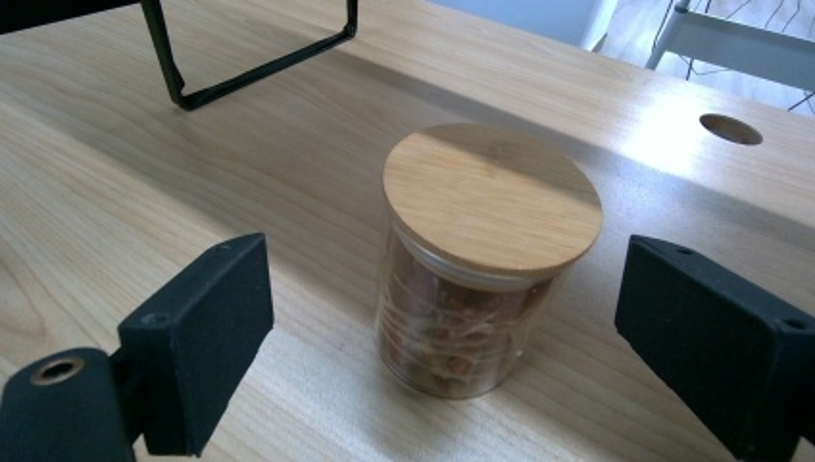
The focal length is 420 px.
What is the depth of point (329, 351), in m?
0.18
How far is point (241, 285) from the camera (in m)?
0.07
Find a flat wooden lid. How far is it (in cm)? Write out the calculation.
Location: (494, 199)
Endpoints: (384, 180), (599, 220)
Span in pixels = sqrt((599 - 384)^2 + (220 - 180)^2) = 219 px
True span: about 6.5 cm
Distance = focal length * true span / span in pixels = 420 * 6.5 / 219 = 12.5 cm
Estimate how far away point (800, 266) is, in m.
0.24
